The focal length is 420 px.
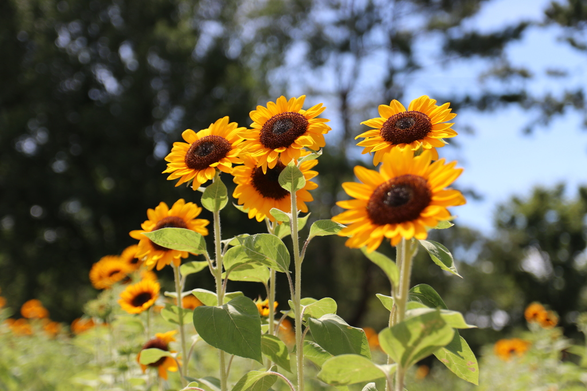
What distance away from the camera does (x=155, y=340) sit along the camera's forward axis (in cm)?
182

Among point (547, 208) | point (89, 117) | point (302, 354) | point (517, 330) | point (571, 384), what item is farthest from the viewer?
point (547, 208)

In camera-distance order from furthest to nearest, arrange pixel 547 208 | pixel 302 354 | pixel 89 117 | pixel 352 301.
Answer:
pixel 547 208 → pixel 352 301 → pixel 89 117 → pixel 302 354

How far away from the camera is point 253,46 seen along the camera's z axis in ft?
47.4

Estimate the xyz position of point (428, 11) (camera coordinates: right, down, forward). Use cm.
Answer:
(454, -618, 1406)

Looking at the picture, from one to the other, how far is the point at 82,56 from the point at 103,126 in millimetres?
3081

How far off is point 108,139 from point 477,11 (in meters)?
12.2

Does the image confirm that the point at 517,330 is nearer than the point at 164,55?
No

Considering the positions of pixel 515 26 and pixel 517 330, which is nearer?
pixel 515 26

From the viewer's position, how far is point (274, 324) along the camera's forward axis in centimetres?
136

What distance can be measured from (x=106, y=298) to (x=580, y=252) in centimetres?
2648

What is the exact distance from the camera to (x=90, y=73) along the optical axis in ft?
45.2

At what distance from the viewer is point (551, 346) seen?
4094 millimetres

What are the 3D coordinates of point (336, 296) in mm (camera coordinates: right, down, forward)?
(1361, 3191, 13156)

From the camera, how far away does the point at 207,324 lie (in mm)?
1051

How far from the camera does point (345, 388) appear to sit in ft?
3.51

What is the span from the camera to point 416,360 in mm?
771

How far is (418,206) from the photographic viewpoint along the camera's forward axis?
2.64ft

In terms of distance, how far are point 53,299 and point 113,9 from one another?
9846 millimetres

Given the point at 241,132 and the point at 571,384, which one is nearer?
the point at 241,132

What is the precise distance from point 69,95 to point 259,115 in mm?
14549

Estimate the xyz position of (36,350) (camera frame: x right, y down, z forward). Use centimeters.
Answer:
(-264, 159, 429)

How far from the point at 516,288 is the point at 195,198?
20455 millimetres
